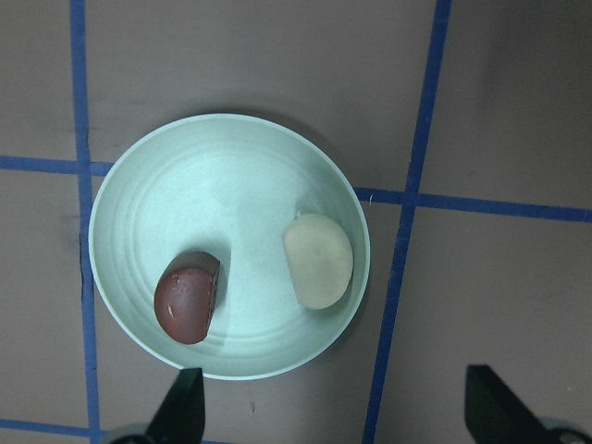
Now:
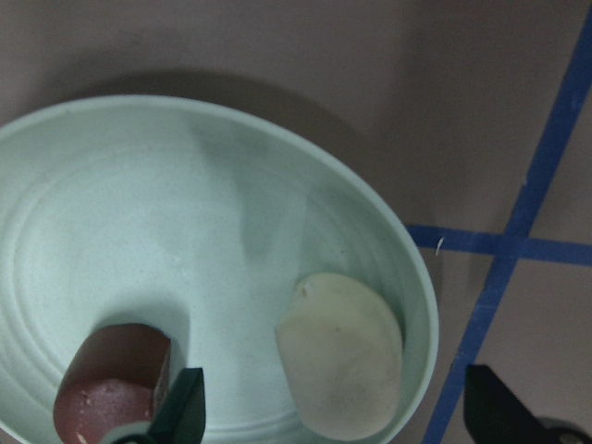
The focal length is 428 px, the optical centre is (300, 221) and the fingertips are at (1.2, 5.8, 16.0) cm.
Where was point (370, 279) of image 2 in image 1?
[333, 217]
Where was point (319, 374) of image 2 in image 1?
[305, 256]
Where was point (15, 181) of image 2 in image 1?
[147, 164]
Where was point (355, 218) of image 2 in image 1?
[323, 180]
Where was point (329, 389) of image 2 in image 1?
[310, 266]
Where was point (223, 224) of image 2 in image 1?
[253, 188]
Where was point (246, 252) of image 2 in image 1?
[265, 205]
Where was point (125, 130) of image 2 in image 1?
[207, 135]
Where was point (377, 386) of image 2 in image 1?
[336, 260]
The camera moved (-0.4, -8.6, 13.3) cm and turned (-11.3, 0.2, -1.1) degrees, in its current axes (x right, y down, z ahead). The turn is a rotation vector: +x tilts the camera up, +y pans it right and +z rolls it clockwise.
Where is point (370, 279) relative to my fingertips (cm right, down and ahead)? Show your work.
Same point in image 1: (333, 217)
Lens distortion: small
Corrected for the turn = (333, 217) rotated by (11.3, -0.2, 1.1) degrees = (333, 132)
Disparity in y = 132 − 279 = -147 px
Pixels from centre = 132 − 221 = -89 px
Depth = (focal length × move down − pixels from centre × move ahead) ÷ disparity = (428 × (-8.6) − (-89) × 13.3) ÷ (-147) = (-3680.8 − (-1183.7)) ÷ (-147) = -2497.1 ÷ (-147) = 17.0 cm
Right of the camera = (x − centre x) × depth ÷ focal length = (370 − 300) × 17.0 ÷ 428 = 2.8 cm
Down from the camera = (y − centre y) × depth ÷ focal length = (279 − 221) × 17.0 ÷ 428 = 2.3 cm
From the fingertips = (right, down, depth) − fingertips = (2.8, 2.3, 17.0) − (1.2, 5.8, 16.0) = (1.6, -3.5, 1.0) cm
Between the fingers? no
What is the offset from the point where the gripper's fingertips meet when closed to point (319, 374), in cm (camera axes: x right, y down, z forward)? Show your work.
Same point in image 1: (305, 256)
Lens distortion: small
Corrected for the turn = (305, 256) rotated by (11.3, -0.2, 1.1) degrees = (304, 171)
Disparity in y = 171 − 374 = -203 px
Pixels from centre = 171 − 221 = -50 px
Depth = (focal length × move down − pixels from centre × move ahead) ÷ disparity = (428 × (-8.6) − (-50) × 13.3) ÷ (-203) = (-3680.8 − (-665)) ÷ (-203) = -3015.8 ÷ (-203) = 14.9 cm
Right of the camera = (x − centre x) × depth ÷ focal length = (319 − 300) × 14.9 ÷ 428 = 0.7 cm
Down from the camera = (y − centre y) × depth ÷ focal length = (374 − 221) × 14.9 ÷ 428 = 5.3 cm
From the fingertips = (right, down, depth) − fingertips = (0.7, 5.3, 14.9) − (1.2, 5.8, 16.0) = (-0.5, -0.5, -1.1) cm
Between the fingers? yes
